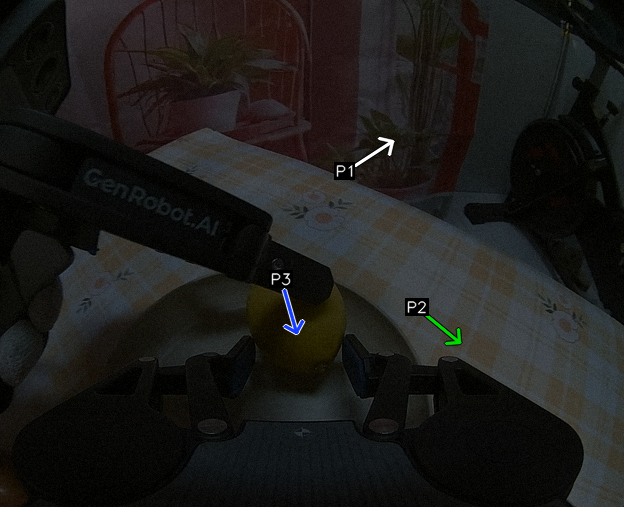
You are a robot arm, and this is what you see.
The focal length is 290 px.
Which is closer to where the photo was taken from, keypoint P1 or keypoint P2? keypoint P2
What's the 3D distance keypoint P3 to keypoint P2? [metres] 0.136 m
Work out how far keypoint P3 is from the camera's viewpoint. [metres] 0.127 m
